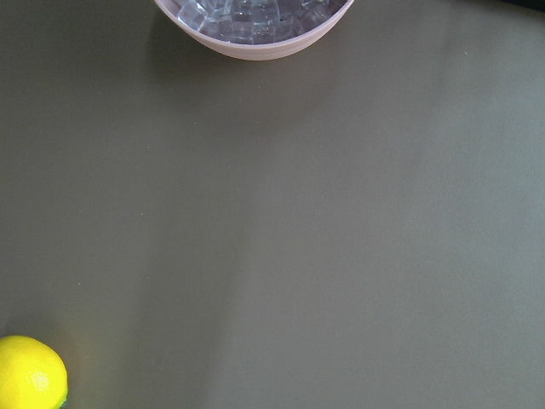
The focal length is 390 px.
Question: the depth at the spot at 87,305?
Answer: approx. 40.4 cm

Question: Where along the depth axis is the spot at 250,14, counting from the camera?
Answer: approx. 35.9 cm

Question: Is the camera more than 80 cm away from the spot at 336,112? Answer yes or no.
Answer: no

Question: Between the spot at 414,93 and the spot at 496,162, how far is it?
Answer: approx. 10.8 cm

Question: Give me the range from the camera to the spot at 496,162.
Answer: approx. 39.7 cm

Question: So how far away from us is the spot at 98,99 in this picture?
Answer: approx. 41.6 cm

Question: Check whether the distance from the camera to the spot at 414,93 exceeds 68 cm. Answer yes or no.
Answer: no

